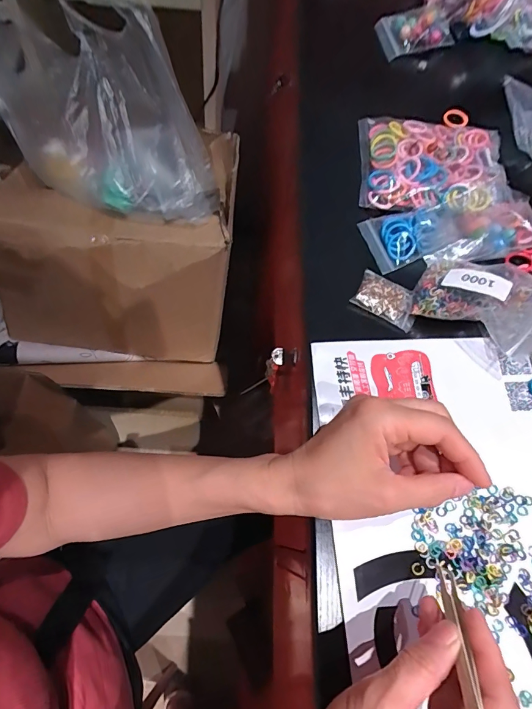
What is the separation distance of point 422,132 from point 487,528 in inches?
15.22

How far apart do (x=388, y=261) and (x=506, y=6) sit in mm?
338

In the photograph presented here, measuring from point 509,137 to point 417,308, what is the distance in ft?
0.795

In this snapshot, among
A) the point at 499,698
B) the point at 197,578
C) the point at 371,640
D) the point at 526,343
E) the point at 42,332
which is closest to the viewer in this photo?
the point at 499,698

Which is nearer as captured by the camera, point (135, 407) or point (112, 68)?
point (112, 68)

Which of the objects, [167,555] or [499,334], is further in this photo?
[167,555]

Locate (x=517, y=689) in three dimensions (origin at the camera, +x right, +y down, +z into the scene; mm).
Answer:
(175, 238, 241)

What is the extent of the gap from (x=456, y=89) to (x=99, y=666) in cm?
77.6

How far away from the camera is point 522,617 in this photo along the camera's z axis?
263mm

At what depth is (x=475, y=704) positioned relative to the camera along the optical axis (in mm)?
170

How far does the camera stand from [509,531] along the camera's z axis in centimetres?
29.0

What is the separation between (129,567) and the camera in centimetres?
42.5

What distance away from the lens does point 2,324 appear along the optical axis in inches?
31.77

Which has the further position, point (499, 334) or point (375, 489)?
point (499, 334)

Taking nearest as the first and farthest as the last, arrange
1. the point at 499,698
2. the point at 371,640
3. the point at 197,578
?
the point at 499,698 → the point at 371,640 → the point at 197,578

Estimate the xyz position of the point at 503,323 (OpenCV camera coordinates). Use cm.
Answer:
(20.1, -1.6, 36.1)

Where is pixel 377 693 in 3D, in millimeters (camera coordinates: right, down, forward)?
(59, 183, 176)

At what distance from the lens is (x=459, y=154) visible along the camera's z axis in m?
0.448

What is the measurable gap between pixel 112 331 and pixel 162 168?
30.8cm

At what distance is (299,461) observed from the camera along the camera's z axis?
0.256 metres

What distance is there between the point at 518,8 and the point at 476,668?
0.662 metres

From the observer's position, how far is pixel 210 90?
73.0 cm

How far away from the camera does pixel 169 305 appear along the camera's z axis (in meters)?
0.739
